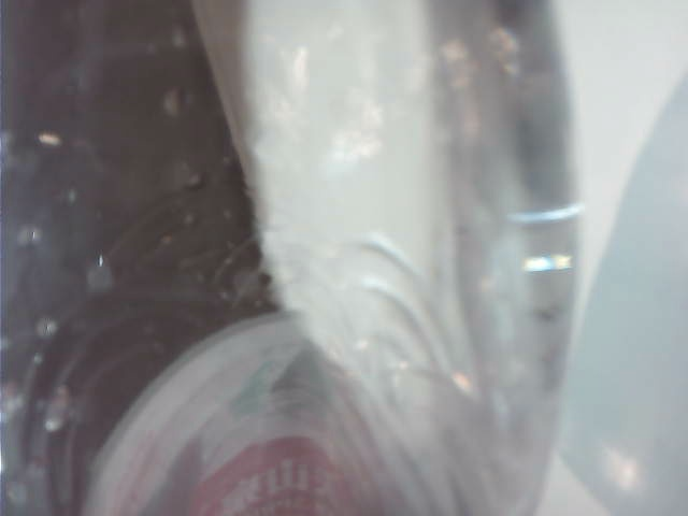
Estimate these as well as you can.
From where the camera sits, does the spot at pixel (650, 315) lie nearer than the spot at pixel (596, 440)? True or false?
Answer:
True.
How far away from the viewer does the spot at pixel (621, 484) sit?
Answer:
8.7 inches.
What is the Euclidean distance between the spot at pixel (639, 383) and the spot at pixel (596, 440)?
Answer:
2.0 inches.
